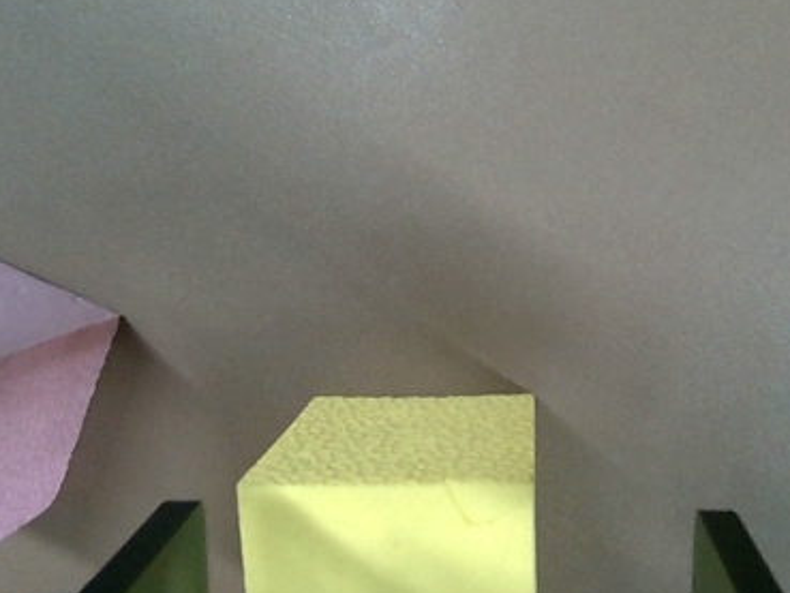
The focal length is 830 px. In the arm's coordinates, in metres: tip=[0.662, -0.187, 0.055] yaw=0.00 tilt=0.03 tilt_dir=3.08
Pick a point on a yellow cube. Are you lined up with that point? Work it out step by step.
Yellow cube: at (390, 506)
Where the gripper would land: (452, 547)
Gap right in the picture: about -0.012 m
Gap up in the picture: about 0.009 m
Picture right, in the arm's axes = (cos(yaw), sin(yaw)) = (cos(0.00), sin(0.00)) = (1.000, 0.000)
Picture up, in the arm's axes = (-sin(yaw), cos(yaw)) = (0.000, 1.000)
Move = gap right * picture right + gap up * picture up = -0.012 * (1.000, 0.000) + 0.009 * (0.000, 1.000) = (-0.012, 0.009) m
Target = tip + move = (0.662, -0.187) + (-0.012, 0.009) = (0.650, -0.178) m
Length of the move = sqrt((-0.012)^2 + 0.009^2) = 0.015 m
Lined up (within 0.02 m)? 0.015 < 0.02, so yes
